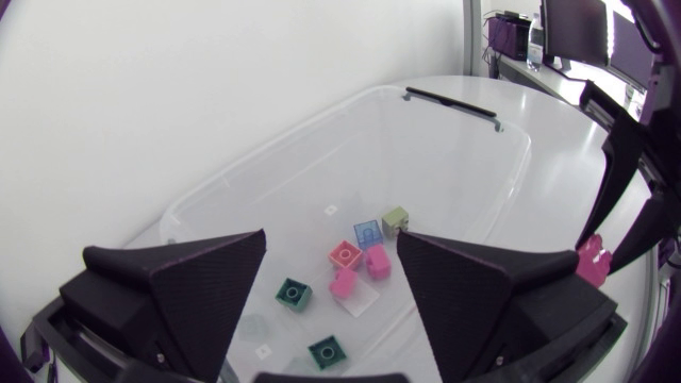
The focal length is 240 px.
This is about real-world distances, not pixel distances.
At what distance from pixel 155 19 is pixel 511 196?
0.549 metres

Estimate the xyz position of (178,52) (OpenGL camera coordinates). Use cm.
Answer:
(-28.7, 22.8, -34.6)

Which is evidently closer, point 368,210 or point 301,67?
point 368,210

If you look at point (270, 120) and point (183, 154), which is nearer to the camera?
point (183, 154)

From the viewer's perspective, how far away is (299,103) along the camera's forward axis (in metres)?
0.587

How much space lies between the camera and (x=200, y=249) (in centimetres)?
6.2

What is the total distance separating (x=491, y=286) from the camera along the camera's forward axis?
43 millimetres

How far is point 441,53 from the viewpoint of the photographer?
97.0 centimetres

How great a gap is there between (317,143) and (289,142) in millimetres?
32

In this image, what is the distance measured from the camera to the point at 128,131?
33.3 centimetres

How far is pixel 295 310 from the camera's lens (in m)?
0.257

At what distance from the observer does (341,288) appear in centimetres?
24.7

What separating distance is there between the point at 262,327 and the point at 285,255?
9.8 cm

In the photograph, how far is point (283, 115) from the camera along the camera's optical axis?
1.868 ft

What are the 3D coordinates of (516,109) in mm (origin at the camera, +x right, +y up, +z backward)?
(524, 182, -514)

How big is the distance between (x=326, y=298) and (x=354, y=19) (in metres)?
0.674

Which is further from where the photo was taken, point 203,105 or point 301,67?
point 301,67

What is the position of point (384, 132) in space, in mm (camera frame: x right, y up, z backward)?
(68, 51, -294)

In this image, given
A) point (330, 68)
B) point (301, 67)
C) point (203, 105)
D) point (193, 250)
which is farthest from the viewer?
point (330, 68)

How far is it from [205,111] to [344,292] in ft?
1.379

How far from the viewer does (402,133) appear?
0.912 feet

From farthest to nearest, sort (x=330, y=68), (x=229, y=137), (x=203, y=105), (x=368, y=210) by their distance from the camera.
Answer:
(x=330, y=68) → (x=229, y=137) → (x=203, y=105) → (x=368, y=210)

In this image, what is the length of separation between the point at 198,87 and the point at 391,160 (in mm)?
385
